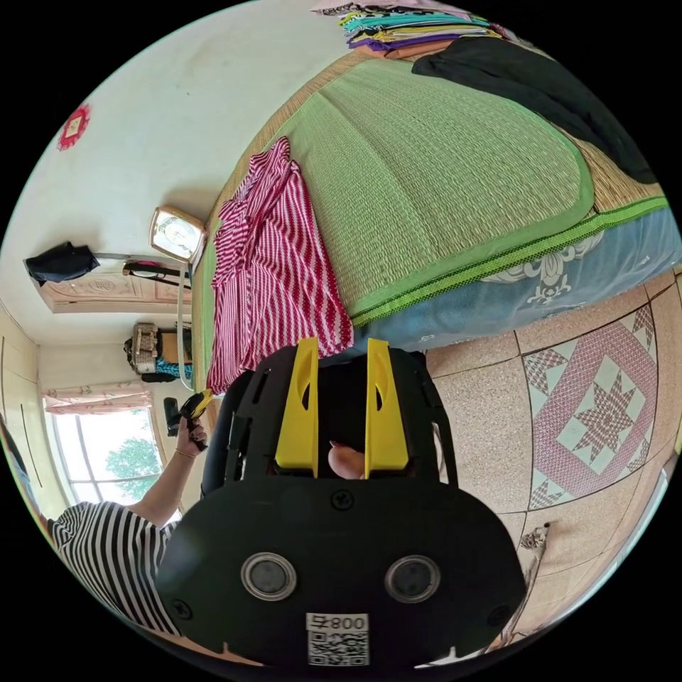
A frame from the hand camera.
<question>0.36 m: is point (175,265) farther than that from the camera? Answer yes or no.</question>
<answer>Yes.</answer>
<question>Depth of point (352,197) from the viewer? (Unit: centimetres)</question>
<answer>18.2 cm.</answer>
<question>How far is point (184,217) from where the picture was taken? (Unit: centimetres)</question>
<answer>Maybe 59.4 cm.</answer>
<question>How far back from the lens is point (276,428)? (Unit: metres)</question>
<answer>I'd say 0.068 m.</answer>
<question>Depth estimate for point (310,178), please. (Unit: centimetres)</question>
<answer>About 23.4 cm.</answer>
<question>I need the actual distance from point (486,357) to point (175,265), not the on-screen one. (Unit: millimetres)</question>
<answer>Looks like 1500 mm.</answer>
